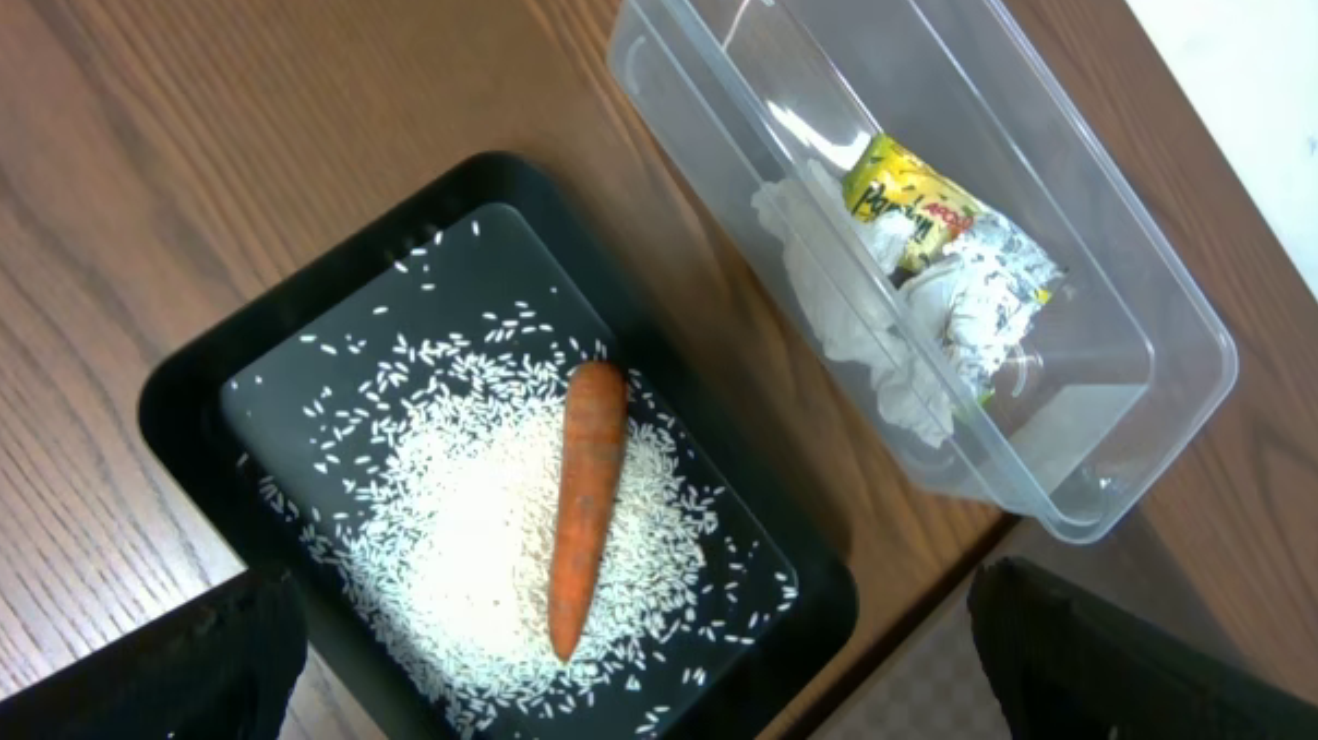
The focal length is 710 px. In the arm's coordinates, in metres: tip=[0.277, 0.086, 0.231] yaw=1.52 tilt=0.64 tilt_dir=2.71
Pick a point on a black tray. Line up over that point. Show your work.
Black tray: at (195, 409)
Going straight down, the gripper lands at: (491, 487)
Gap right in the picture ≈ -0.125 m
Gap up in the picture ≈ 0.033 m
Picture right, in the arm's axes = (cos(yaw), sin(yaw)) = (cos(1.52), sin(1.52)) = (0.051, 0.999)
Picture up, in the arm's axes = (-sin(yaw), cos(yaw)) = (-0.999, 0.051)
Move = gap right * picture right + gap up * picture up = -0.125 * (0.051, 0.999) + 0.033 * (-0.999, 0.051) = (-0.039, -0.123) m
New position = tip + move = (0.277, 0.086) + (-0.039, -0.123) = (0.238, -0.037) m
Length of the move = sqrt((-0.039)^2 + (-0.123)^2) = 0.129 m
Lined up before moving (within 0.02 m)? 0.129 >= 0.02, so no
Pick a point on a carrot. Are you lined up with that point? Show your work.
Carrot: at (596, 398)
Going straight down, the gripper lands at: (491, 487)
Gap right in the picture ≈ 0.042 m
Gap up in the picture ≈ 0.040 m
Picture right, in the arm's axes = (cos(yaw), sin(yaw)) = (cos(1.52), sin(1.52)) = (0.051, 0.999)
Picture up, in the arm's axes = (-sin(yaw), cos(yaw)) = (-0.999, 0.051)
Move = gap right * picture right + gap up * picture up = 0.042 * (0.051, 0.999) + 0.040 * (-0.999, 0.051) = (-0.038, 0.044) m
New position = tip + move = (0.277, 0.086) + (-0.038, 0.044) = (0.239, 0.130) m
Length of the move = sqrt((-0.038)^2 + 0.044^2) = 0.058 m
Lined up (within 0.02 m)? 0.058 >= 0.02, so no
